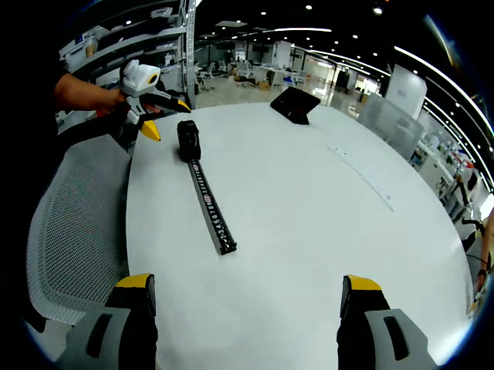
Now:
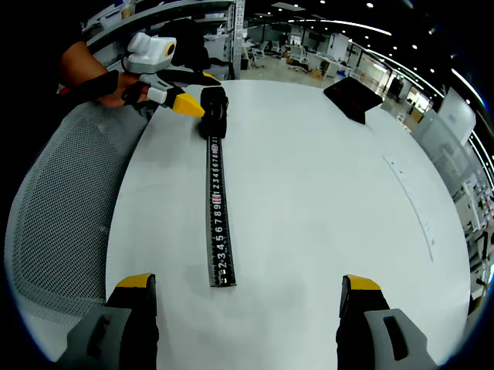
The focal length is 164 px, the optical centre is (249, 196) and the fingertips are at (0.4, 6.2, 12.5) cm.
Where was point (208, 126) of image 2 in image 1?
[186, 152]
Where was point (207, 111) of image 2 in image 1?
[185, 140]
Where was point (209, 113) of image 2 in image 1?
[188, 142]
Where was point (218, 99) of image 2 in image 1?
[191, 130]
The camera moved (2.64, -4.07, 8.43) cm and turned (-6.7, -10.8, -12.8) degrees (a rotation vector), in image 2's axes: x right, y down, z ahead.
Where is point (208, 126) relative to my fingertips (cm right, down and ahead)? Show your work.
In image 1: (186, 152)
Lens distortion: too large to triangulate
Depth by eye ~ 25.7 cm
Right of the camera ~ -6.9 cm
Down from the camera ~ -11.9 cm
From the fingertips = (right, down, depth) - fingertips = (-6.9, -11.9, 25.7) - (0.4, 6.2, 12.5) = (-7.3, -18.1, 13.2) cm
Would the fingertips close on that exact spot? no
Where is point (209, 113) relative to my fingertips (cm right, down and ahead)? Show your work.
In image 1: (188, 142)
Lens distortion: too large to triangulate
Depth by eye ~ 24.7 cm
Right of the camera ~ -6.7 cm
Down from the camera ~ -14.0 cm
From the fingertips = (right, down, depth) - fingertips = (-6.7, -14.0, 24.7) - (0.4, 6.2, 12.5) = (-7.1, -20.2, 12.2) cm
Would the fingertips close on that exact spot? no
